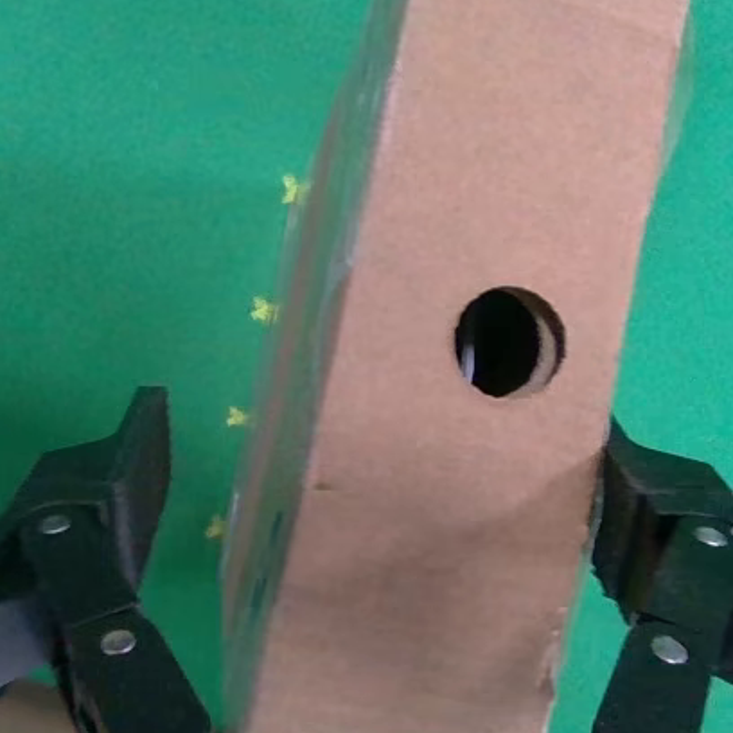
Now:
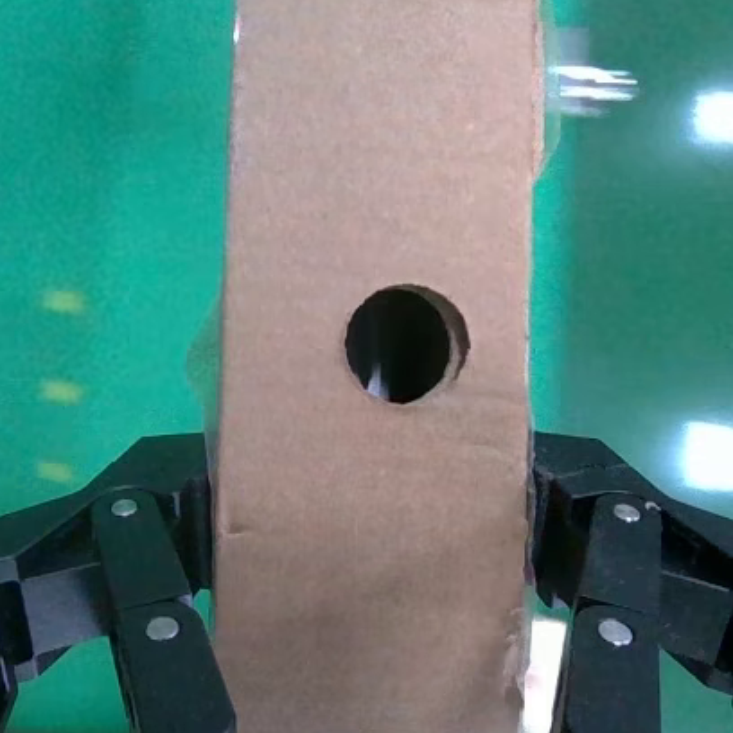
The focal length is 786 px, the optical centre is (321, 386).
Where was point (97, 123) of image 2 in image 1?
hidden
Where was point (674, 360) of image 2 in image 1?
out of view
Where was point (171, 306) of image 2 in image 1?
hidden
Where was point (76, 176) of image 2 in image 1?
hidden
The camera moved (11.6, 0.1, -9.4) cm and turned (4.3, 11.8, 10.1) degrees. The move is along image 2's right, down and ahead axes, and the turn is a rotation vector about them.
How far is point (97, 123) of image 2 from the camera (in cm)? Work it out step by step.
In image 1: hidden, so can't triangulate
Depth by eye: about 50.5 cm
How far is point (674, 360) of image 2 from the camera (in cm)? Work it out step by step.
In image 1: out of view, so can't triangulate
Depth by eye: about 62.5 cm
